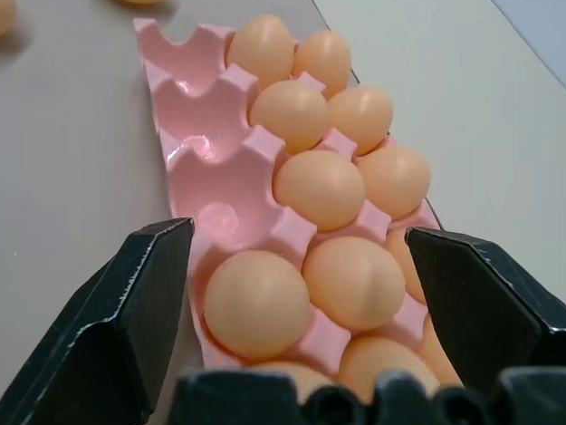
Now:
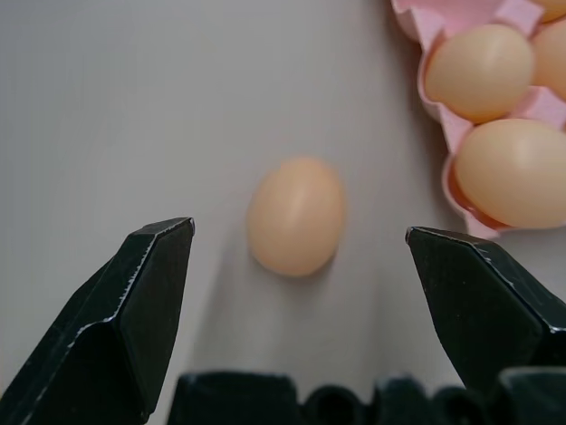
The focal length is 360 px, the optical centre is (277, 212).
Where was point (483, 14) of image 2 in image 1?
[265, 226]
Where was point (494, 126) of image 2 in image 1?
hidden
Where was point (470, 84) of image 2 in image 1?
[236, 320]
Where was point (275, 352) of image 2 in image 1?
out of view
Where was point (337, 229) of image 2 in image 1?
out of view
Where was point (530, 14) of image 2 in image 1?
[308, 229]
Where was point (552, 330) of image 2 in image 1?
on the gripper
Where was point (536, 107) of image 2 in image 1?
[318, 334]
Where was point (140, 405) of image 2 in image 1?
on the gripper
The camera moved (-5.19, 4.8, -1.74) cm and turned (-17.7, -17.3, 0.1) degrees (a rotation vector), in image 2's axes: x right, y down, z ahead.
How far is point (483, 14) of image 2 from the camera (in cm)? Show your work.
In image 1: (265, 226)
Lens distortion: small
Corrected for the turn = (265, 226) rotated by (17.7, 17.3, -0.1) degrees = (379, 110)
Parallax in x = 379 - 483 = -104 px
Pixels from centre = 379 - 277 = 102 px
Depth = (focal length * move right - pixels from centre * move ahead) / parallax = (360 * (-5.19) - 102 * (-1.74)) / (-104) = (-1868.4 - (-177.48)) / (-104) = -1690.92 / (-104) = 16.3 cm
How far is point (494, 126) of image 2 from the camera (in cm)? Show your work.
In image 1: hidden, so can't triangulate
Depth by eye ~ 13.5 cm
